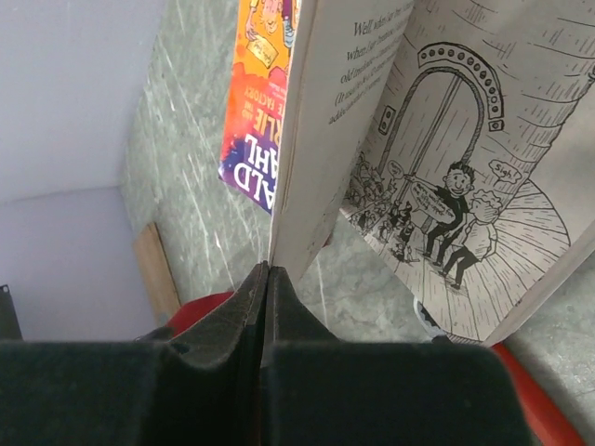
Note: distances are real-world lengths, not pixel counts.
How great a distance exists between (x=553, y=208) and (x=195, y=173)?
43.8 centimetres

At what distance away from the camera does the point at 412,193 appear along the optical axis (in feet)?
0.675

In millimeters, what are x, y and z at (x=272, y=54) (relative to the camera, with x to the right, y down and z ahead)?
(-18, -124, 294)

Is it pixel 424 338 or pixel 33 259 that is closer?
pixel 424 338

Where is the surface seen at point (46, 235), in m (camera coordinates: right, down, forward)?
(-0.581, 0.029, 0.911)

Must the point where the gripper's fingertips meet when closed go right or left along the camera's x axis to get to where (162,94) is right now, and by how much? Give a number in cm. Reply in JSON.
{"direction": "left", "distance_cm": 18.1}

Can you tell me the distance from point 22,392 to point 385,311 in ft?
0.897

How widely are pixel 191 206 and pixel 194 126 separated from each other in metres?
0.128

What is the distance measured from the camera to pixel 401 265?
0.223 m

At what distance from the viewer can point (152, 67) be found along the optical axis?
0.565 m

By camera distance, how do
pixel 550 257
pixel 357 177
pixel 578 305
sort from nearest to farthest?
pixel 550 257 → pixel 578 305 → pixel 357 177

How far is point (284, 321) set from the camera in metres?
0.088

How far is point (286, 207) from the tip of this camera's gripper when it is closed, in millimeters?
26

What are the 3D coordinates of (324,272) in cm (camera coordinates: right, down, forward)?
(2.2, 4.1, 33.5)

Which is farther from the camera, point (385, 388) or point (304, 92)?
point (304, 92)

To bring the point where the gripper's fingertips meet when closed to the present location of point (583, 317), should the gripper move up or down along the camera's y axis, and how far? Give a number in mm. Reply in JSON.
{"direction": "down", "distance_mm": 24}

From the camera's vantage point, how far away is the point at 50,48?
0.488 meters

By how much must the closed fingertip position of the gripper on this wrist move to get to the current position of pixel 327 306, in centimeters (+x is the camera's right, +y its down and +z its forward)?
(3.6, 5.3, 19.5)

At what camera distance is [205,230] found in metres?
0.542

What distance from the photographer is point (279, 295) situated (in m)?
0.106

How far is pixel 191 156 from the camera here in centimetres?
52.6

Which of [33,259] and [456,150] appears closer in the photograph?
[456,150]

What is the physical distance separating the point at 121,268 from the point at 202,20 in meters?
0.722

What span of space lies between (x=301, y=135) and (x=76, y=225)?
3.208ft

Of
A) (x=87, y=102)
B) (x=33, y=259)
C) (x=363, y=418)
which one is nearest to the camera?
(x=363, y=418)

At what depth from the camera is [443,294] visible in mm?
204

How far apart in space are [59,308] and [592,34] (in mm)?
1013
